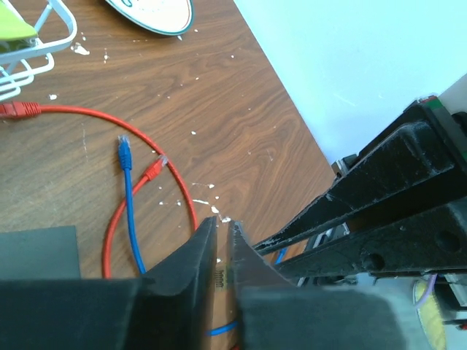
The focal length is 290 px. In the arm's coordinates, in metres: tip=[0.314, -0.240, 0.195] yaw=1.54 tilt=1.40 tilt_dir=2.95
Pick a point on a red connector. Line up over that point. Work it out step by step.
Red connector: pixel (12, 109)
Spot straight below the gripper: (95, 271)
Error right in the image ≈ -0.106 m
Error up in the image ≈ 0.124 m
Image right, in the arm's axes = (cos(yaw), sin(yaw)) = (cos(1.54), sin(1.54)) = (0.031, 1.000)
Image up, in the arm's axes = (-sin(yaw), cos(yaw)) = (-1.000, 0.031)
Move = error right * image right + error up * image up = -0.106 * (0.031, 1.000) + 0.124 * (-1.000, 0.031) = (-0.127, -0.102) m
New position = tip + move = (0.314, -0.240) + (-0.127, -0.102) = (0.187, -0.342) m
Length of the move = sqrt((-0.127)^2 + (-0.102)^2) = 0.163 m
Lined up before the move (within 0.02 m)? 0.163 >= 0.02, so no
